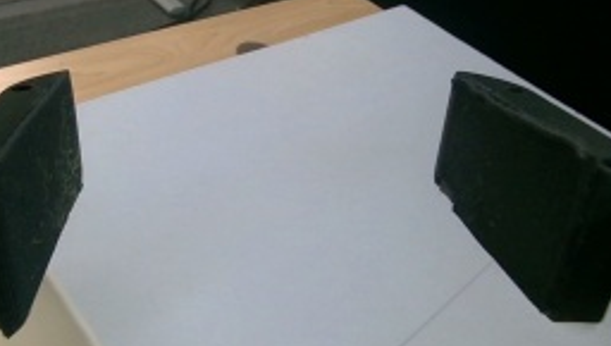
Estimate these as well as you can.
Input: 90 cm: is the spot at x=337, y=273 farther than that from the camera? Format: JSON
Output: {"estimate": false}
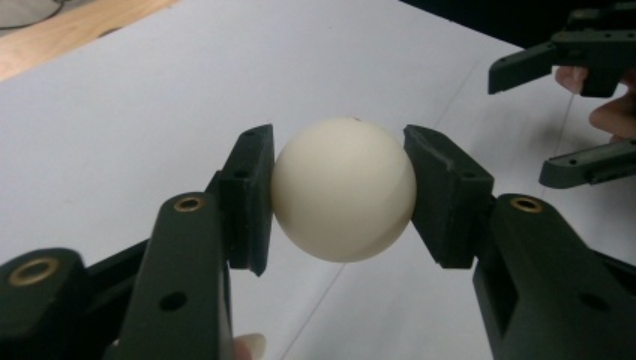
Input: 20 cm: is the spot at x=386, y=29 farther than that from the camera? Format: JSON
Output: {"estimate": true}
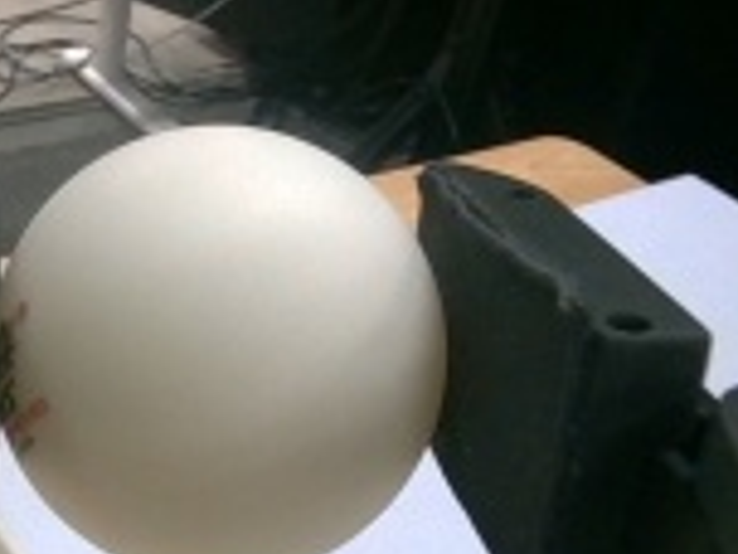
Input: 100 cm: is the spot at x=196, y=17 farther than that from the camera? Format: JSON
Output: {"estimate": true}
